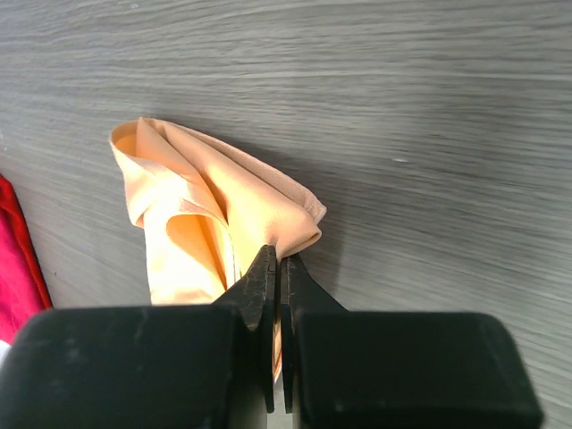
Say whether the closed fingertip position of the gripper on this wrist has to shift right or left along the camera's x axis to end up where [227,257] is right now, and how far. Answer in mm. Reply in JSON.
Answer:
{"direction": "left", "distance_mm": 28}

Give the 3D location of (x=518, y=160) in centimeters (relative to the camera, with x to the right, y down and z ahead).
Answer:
(7.8, -1.8, 11.7)

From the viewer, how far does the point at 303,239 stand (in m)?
0.14

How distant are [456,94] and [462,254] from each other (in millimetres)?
61

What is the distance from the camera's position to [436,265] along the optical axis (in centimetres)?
14.6

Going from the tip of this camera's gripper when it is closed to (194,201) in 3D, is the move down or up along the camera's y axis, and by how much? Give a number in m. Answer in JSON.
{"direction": "up", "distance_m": 0.024}

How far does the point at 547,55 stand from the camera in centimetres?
10.5

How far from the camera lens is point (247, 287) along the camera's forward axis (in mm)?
97

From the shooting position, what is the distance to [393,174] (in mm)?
144

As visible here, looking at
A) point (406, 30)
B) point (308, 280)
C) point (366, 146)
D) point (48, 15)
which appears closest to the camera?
point (308, 280)

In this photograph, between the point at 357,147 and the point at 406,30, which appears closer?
the point at 406,30

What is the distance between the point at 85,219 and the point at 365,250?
281 millimetres

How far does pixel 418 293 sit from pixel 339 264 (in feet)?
0.13

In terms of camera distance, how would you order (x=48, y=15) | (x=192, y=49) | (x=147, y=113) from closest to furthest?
1. (x=192, y=49)
2. (x=147, y=113)
3. (x=48, y=15)

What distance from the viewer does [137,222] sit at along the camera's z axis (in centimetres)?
19.9

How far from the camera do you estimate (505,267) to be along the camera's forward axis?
131mm

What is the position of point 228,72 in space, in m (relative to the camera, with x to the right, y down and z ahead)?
(-0.030, -0.071, 0.176)

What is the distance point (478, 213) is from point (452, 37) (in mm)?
63

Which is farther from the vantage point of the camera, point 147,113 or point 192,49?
point 147,113

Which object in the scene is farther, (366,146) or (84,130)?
(84,130)

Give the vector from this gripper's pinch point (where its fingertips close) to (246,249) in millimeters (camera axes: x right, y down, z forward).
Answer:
(-16, -1, 13)

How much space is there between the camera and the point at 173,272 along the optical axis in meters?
0.20

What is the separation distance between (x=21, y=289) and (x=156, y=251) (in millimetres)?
389

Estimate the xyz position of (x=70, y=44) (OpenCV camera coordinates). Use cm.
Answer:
(-15.6, -12.2, 24.9)

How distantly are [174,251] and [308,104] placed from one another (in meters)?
0.10

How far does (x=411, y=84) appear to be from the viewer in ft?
0.42

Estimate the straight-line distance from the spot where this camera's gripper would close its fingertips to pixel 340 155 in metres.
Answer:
0.05
